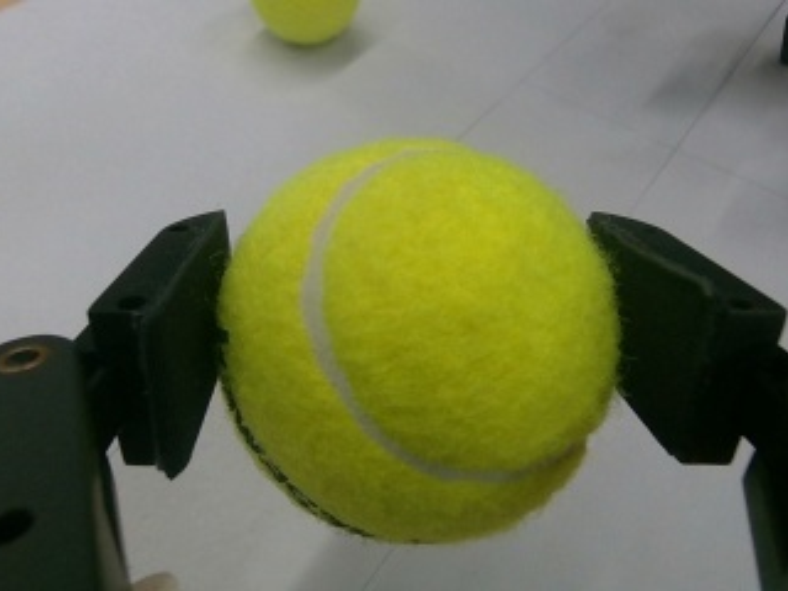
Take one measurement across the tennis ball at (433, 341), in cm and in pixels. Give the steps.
True size ≈ 6.4 cm
Edges: (225, 341), (616, 341)
Apparent size = 616 - 225 = 391 px
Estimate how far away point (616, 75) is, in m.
0.315
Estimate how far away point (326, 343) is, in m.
0.075
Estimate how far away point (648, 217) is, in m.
0.246
